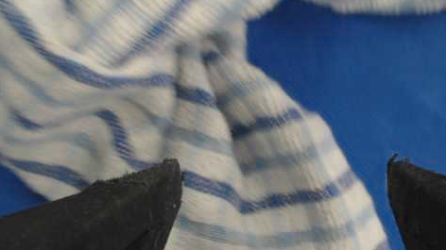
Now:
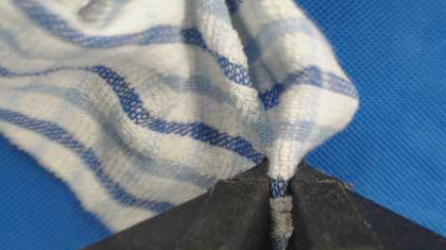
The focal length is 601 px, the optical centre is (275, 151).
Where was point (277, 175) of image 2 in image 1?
moved
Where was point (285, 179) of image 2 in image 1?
moved
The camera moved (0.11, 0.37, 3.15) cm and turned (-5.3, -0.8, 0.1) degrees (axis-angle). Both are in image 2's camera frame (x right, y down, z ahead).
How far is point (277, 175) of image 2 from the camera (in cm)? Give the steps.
Same point in image 1: it moved, so can't triangulate
Depth ≈ 13.0 cm
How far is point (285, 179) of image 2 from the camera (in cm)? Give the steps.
Same point in image 1: it moved, so can't triangulate
Depth ≈ 13.0 cm
